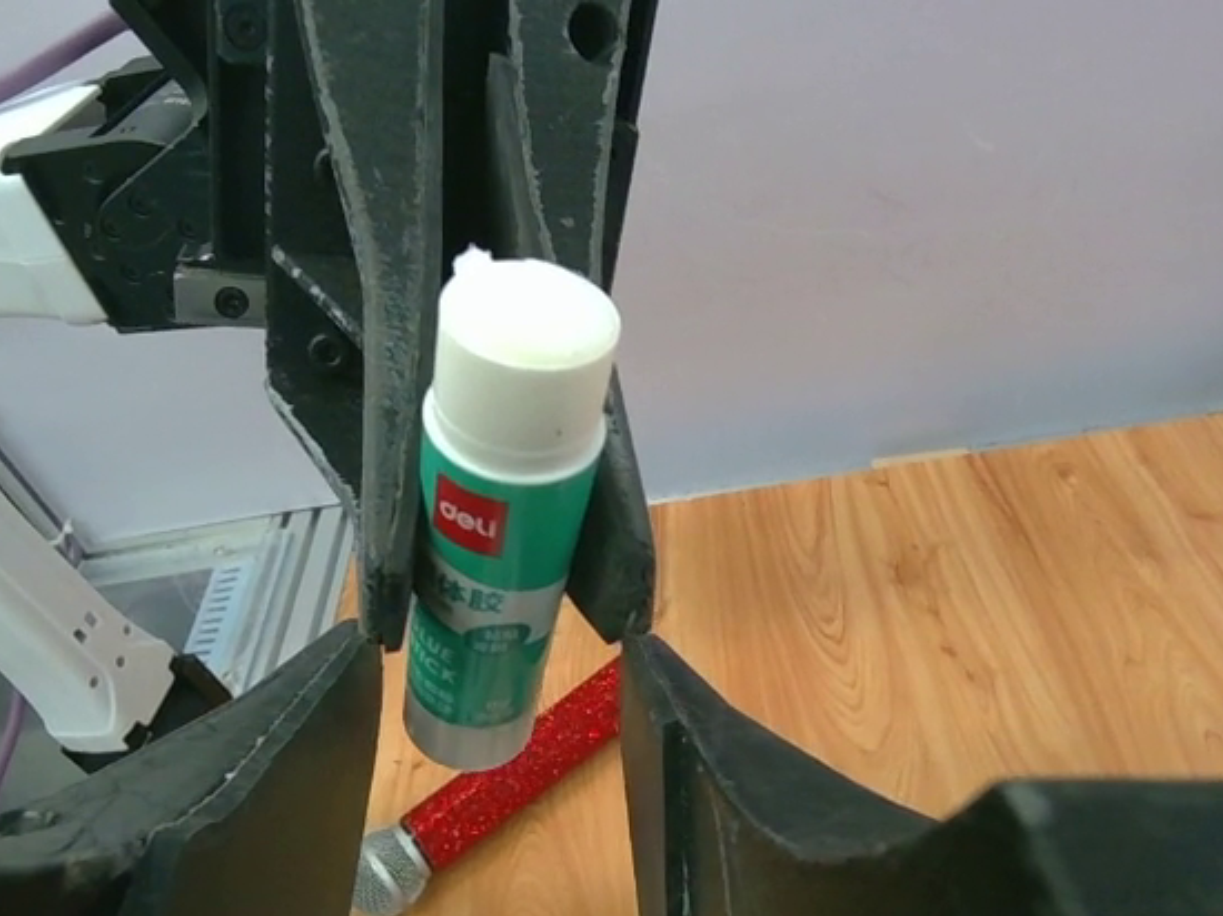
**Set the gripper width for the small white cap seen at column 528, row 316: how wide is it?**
16 millimetres

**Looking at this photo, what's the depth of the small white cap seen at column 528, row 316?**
86 millimetres

